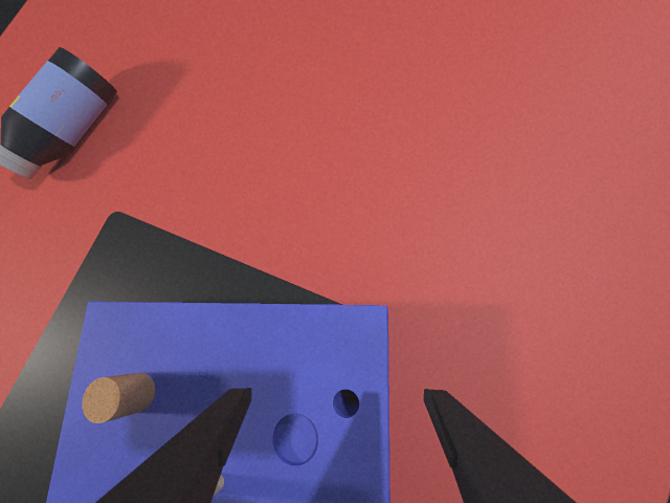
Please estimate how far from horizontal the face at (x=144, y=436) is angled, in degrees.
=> 0
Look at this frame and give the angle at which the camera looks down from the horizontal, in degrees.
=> 73
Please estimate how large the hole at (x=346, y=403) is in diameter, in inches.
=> 0.6
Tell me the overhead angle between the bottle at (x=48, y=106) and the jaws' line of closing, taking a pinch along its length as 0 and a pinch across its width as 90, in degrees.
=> 57
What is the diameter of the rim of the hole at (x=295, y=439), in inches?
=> 1.0
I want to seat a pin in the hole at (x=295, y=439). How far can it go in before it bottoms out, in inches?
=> 0.2
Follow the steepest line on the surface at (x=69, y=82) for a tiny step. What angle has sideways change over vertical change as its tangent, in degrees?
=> 44
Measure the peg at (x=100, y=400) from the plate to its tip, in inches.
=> 1.0
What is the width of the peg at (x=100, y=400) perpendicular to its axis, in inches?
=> 0.9
